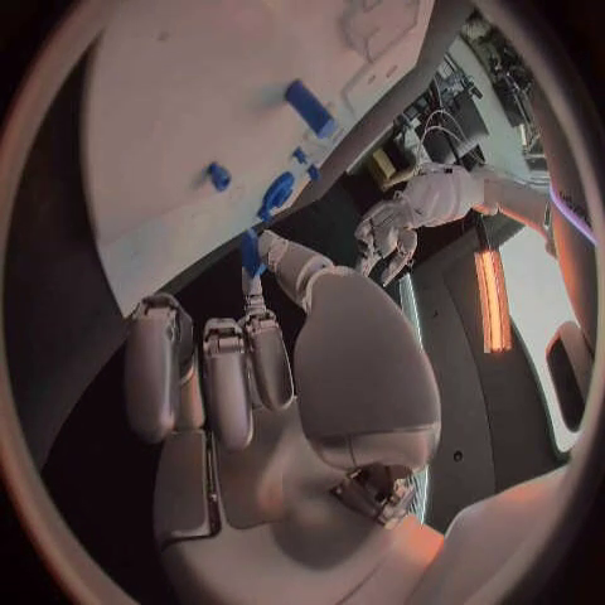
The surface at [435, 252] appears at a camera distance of 2526 mm.
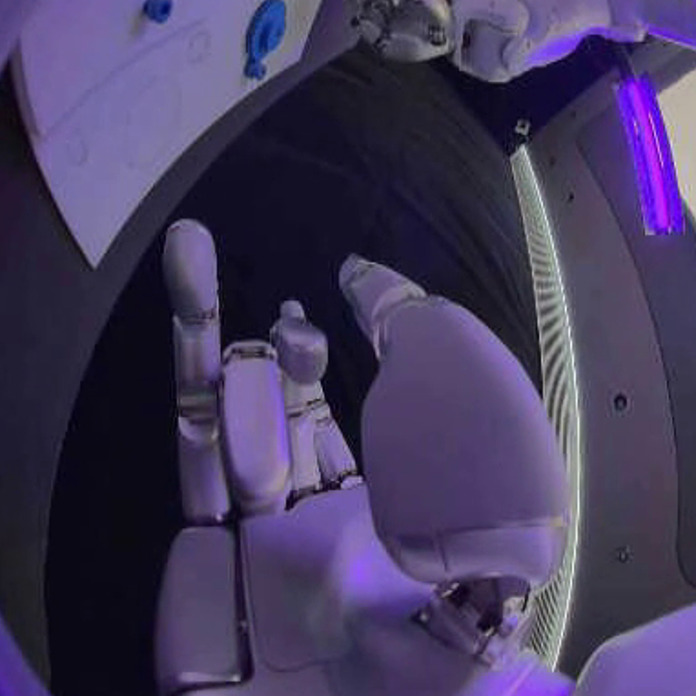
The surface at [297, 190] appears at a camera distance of 745 mm.
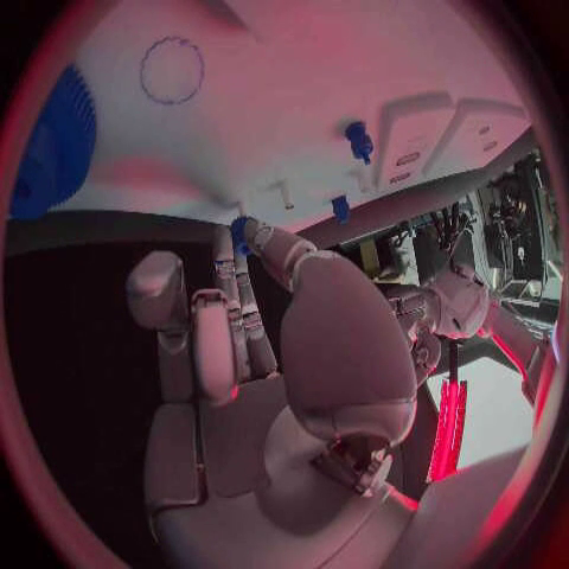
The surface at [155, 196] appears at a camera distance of 85 mm.
